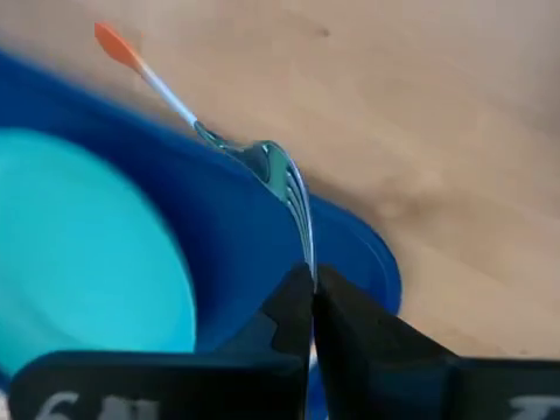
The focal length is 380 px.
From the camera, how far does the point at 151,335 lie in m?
0.333

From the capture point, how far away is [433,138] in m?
0.232

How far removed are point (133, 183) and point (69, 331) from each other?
0.177m

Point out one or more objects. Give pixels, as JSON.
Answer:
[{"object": "fork", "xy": [274, 170]}]

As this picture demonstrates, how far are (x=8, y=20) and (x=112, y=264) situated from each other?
7.97 inches

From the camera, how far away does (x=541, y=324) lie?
24.9 cm

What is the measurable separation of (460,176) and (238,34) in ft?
0.545

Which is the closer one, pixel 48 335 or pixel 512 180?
pixel 512 180

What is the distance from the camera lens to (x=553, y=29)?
201 mm

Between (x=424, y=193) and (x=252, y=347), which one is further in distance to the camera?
(x=424, y=193)

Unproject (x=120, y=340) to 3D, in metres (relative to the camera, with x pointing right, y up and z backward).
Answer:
(-0.148, -0.121, -0.347)

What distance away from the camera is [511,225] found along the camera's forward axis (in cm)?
23.5

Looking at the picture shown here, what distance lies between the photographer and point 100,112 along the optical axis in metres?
0.277

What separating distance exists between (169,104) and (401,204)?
0.574 ft

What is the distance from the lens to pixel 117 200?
0.968ft

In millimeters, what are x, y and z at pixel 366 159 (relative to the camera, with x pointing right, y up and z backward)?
(56, 33, -246)

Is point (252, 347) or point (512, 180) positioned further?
point (512, 180)

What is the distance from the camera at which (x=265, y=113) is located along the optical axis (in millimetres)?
253
